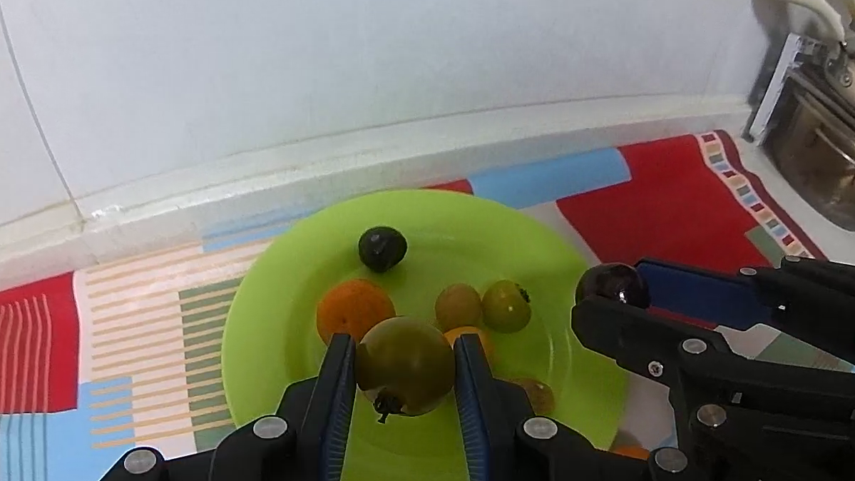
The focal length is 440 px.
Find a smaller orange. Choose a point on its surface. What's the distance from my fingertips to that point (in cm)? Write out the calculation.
Where the fingertips would meet: pixel (403, 348), depth: about 13.1 cm
Smaller orange: pixel (356, 305), depth: about 21.0 cm
Ahead = object depth - fingertip depth = 21.0 - 13.1 = 7.9 cm
Right of the fingertips: about -2.3 cm
Down from the fingertips: about 0.0 cm
Total distance = sqrt(ahead^2 + right^2 + down^2) = sqrt(7.9^2 + (-2.3)^2 + 0.0^2) = 8.2 cm
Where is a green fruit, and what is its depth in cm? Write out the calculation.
Location: (506, 305)
Edge pixels: (502, 280), (509, 332)
Apparent span = sqrt((509 - 502)^2 + (332 - 280)^2) = 52 px
True span: about 2.9 cm
Depth = focal length * true span / apparent span = 440 * 2.9 / 52 = 24.5 cm
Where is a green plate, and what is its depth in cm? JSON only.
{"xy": [403, 476], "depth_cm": 17.8}
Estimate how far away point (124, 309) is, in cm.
23.7
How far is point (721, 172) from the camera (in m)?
0.373
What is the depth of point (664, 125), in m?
0.372
